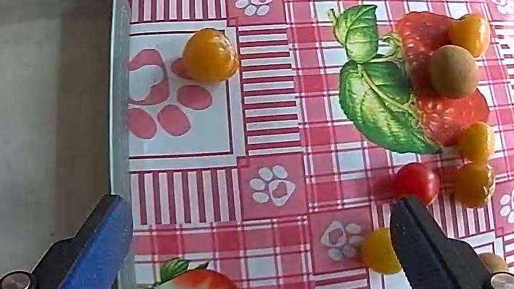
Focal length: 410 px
the orange cherry tomato at (210, 61), width
Use mm.
About 24mm, judging by the image.
what depth is the small yellow tomato at (376, 252) at
Use mm.
Around 160mm.
